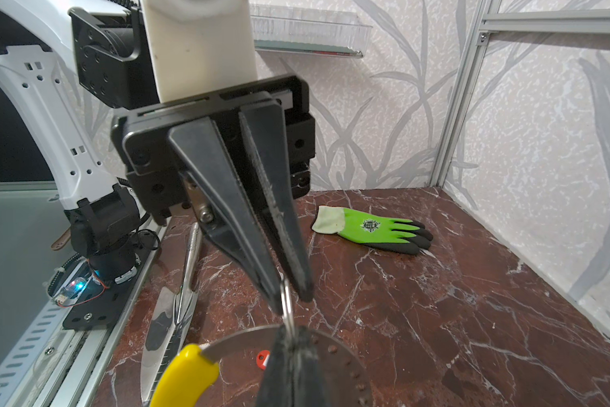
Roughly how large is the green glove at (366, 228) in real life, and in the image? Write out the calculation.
Physical span ≈ 23.5 cm
Opposite edges: (316, 219), (430, 241)
Span in pixels = √((430 − 316)² + (241 − 219)²) = 116 px
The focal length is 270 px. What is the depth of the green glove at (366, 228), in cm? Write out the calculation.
Distance = focal length × physical span ÷ span in pixels = 270 × 23.5 ÷ 116 = 54.7 cm
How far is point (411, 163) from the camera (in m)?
0.79
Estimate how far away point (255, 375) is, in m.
0.34
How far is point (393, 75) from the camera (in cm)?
68.8
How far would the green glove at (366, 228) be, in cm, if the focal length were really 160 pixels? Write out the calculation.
Distance = focal length × physical span ÷ span in pixels = 160 × 23.5 ÷ 116 = 32.4 cm
